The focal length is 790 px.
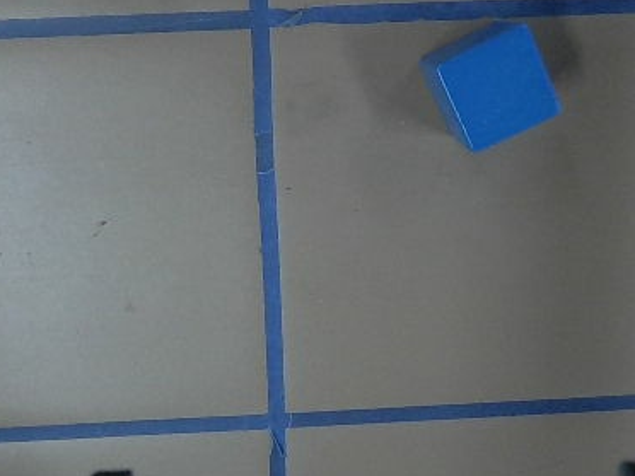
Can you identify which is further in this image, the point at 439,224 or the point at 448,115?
the point at 439,224

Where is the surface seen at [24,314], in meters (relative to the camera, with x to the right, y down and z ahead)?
(-0.170, 0.045, 0.464)

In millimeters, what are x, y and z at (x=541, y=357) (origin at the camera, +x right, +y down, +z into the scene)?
(136, 72, 487)

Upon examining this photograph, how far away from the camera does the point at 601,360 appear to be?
1.604 ft

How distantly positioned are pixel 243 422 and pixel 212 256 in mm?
107

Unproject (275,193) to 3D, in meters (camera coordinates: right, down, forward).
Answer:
(-0.024, -0.025, 0.450)

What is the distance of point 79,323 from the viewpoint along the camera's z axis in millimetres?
467

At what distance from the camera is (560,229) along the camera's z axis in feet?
1.520

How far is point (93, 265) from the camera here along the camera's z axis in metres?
0.457

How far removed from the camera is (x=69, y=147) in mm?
437

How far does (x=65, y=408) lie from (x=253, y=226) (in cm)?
16.1

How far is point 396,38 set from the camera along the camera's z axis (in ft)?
1.402

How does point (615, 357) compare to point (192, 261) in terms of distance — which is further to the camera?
point (615, 357)

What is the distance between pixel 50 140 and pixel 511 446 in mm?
332

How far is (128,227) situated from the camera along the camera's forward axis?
452mm

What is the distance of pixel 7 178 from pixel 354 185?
0.194m

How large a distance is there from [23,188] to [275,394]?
0.191 metres

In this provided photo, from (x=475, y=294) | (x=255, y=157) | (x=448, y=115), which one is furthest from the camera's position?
(x=475, y=294)

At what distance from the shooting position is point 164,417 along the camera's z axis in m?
0.487

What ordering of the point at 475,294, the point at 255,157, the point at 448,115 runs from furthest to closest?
1. the point at 475,294
2. the point at 255,157
3. the point at 448,115

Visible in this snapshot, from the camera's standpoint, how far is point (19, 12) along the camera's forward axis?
415 millimetres

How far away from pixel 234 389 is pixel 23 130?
194 millimetres
